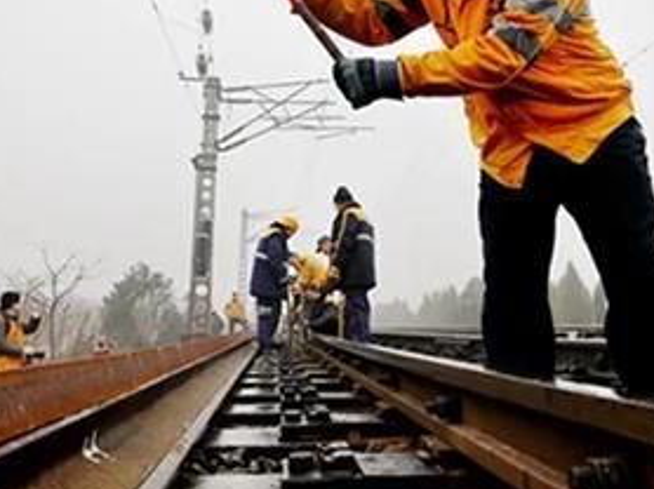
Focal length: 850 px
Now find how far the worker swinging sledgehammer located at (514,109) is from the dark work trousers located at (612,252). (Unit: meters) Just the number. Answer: 0.48
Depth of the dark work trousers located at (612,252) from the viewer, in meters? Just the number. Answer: 2.32
